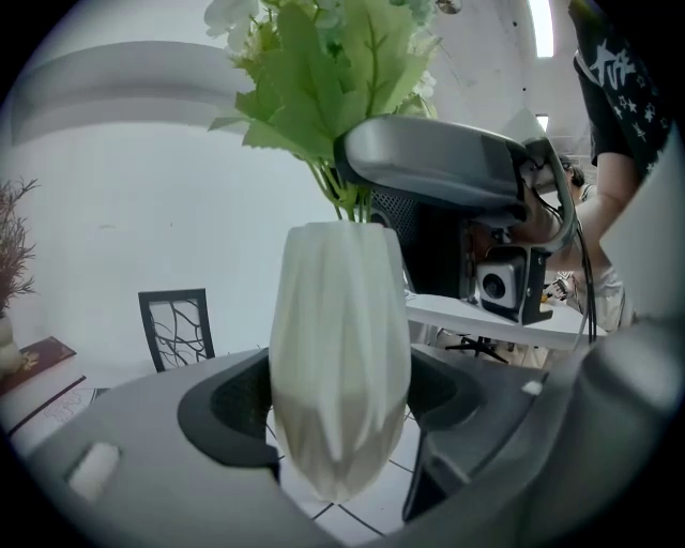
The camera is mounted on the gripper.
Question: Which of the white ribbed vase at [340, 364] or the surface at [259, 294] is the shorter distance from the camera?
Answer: white ribbed vase at [340, 364]

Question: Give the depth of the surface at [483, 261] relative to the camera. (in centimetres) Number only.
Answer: 9.3

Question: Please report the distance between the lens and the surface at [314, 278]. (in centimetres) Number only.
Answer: 7.6

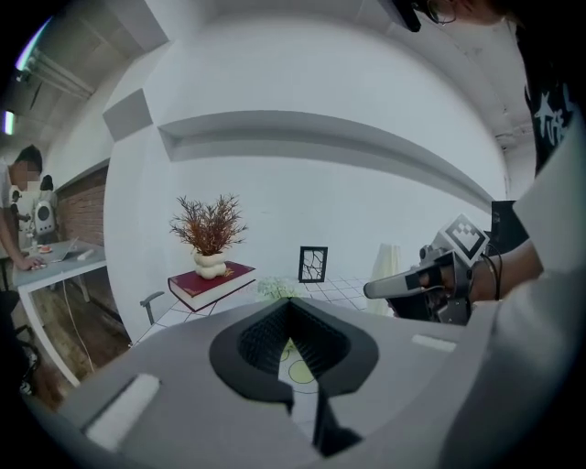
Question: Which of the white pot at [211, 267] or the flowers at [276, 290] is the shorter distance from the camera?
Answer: flowers

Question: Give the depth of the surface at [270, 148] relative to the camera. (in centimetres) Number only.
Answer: 64.2

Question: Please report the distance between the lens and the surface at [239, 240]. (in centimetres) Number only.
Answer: 66.2

